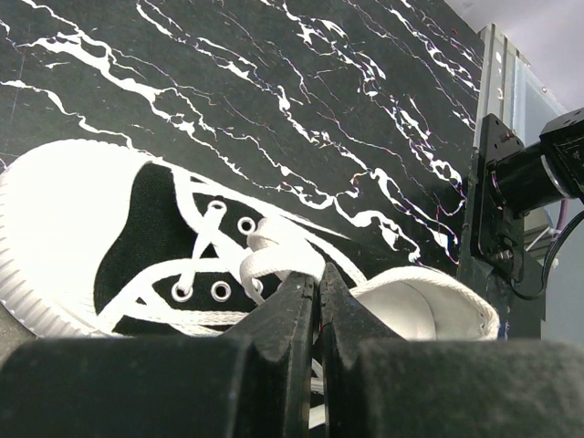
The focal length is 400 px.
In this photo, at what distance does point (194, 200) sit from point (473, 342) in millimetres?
160

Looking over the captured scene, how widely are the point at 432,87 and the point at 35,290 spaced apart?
396 mm

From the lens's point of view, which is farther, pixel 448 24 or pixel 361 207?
pixel 448 24

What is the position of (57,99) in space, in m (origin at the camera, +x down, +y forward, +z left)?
(-0.062, 0.214, 0.122)

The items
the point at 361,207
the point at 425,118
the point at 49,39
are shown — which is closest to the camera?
the point at 49,39

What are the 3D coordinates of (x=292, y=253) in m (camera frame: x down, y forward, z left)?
(0.011, 0.127, 0.000)

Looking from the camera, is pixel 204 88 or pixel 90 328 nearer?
pixel 90 328

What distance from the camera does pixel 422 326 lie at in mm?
238

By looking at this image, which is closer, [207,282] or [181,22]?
[207,282]

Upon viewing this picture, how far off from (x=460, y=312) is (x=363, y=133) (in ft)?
0.562

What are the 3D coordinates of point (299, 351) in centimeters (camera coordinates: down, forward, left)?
(2.5, 7.5, -0.2)

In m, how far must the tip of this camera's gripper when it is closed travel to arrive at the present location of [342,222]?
0.139

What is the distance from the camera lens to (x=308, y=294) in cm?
11.0

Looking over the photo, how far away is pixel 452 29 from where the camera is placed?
0.485 metres

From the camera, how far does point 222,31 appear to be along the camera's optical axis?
0.288 m

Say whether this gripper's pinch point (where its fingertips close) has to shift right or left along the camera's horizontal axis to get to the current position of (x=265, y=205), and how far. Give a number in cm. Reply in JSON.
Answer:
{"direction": "left", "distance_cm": 2.2}

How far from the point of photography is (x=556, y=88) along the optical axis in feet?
1.910

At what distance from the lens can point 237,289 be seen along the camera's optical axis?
175 millimetres

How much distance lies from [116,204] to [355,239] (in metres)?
0.167

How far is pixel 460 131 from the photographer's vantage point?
1.353 feet

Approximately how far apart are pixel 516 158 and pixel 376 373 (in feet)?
1.338

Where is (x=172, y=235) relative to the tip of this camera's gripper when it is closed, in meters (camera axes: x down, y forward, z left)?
(-0.012, 0.027, 0.061)

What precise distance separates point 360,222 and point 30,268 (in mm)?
205

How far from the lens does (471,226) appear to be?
1.197 feet

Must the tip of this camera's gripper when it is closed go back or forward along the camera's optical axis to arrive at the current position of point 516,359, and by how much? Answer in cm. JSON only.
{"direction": "back", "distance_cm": 11.8}

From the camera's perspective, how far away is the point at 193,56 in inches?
10.55

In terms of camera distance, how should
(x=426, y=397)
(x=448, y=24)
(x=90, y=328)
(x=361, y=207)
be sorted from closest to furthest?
1. (x=426, y=397)
2. (x=90, y=328)
3. (x=361, y=207)
4. (x=448, y=24)
